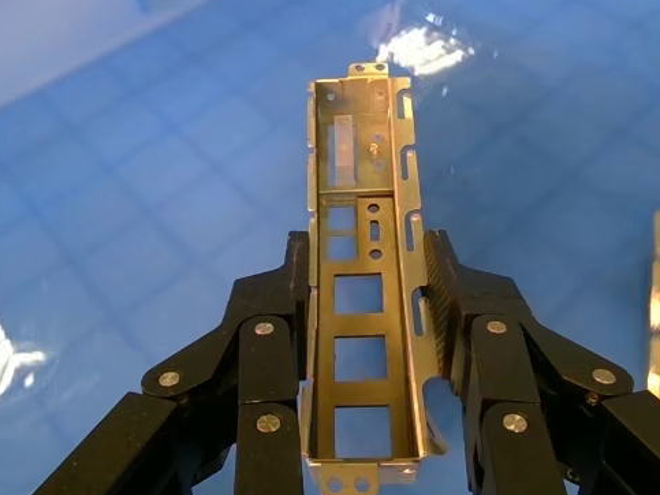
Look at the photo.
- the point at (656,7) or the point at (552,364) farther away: point at (656,7)
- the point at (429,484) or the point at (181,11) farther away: point at (181,11)
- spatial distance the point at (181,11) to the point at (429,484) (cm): 23.5
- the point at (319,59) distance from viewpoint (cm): 25.9
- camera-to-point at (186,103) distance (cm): 24.8
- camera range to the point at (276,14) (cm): 27.8
